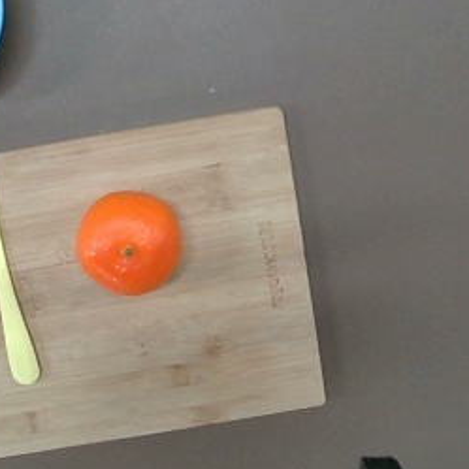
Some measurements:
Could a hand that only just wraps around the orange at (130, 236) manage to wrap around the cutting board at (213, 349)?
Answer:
no
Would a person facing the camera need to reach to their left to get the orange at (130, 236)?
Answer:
no
